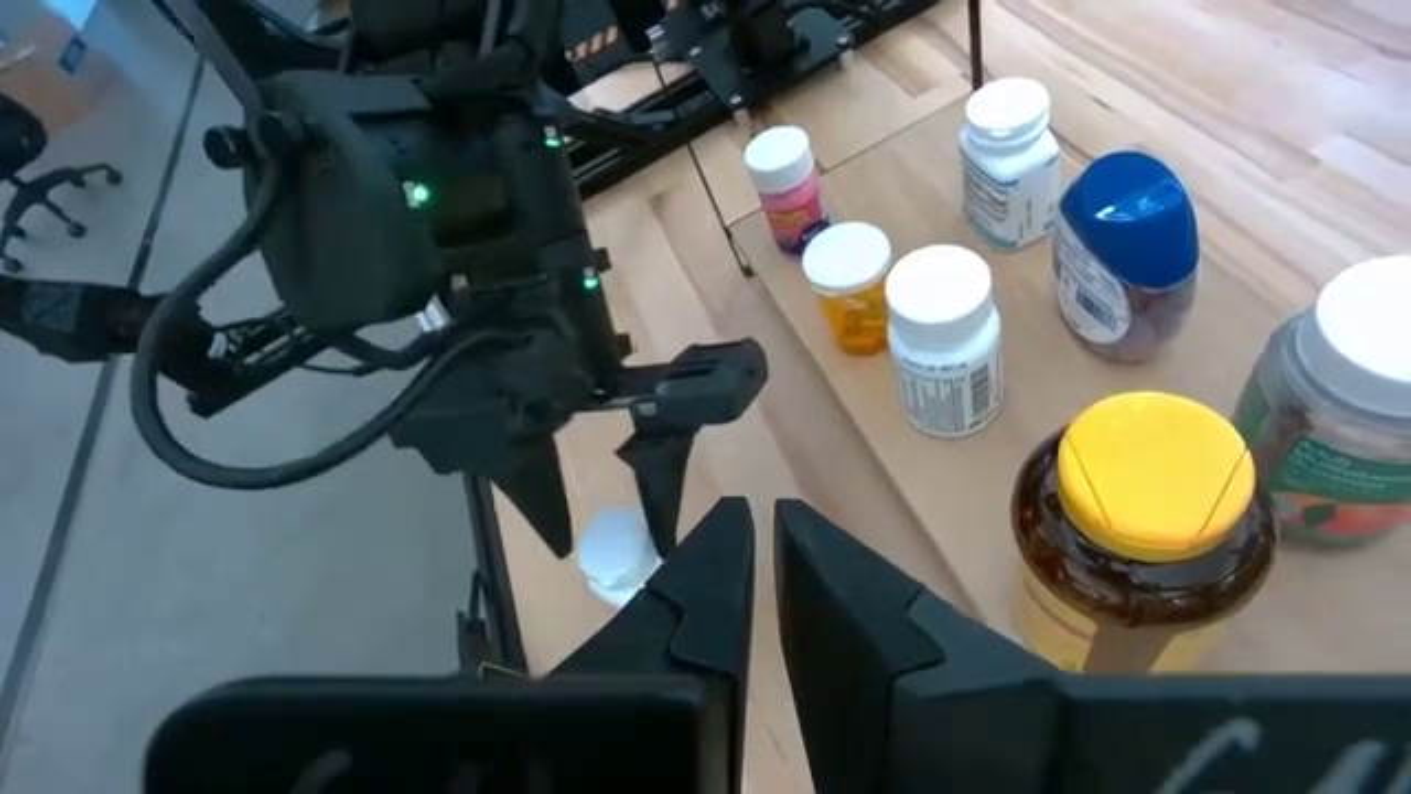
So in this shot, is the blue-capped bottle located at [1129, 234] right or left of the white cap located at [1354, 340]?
Left
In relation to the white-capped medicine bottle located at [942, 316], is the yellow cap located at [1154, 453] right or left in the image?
Right
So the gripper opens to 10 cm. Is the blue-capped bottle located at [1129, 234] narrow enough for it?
Yes
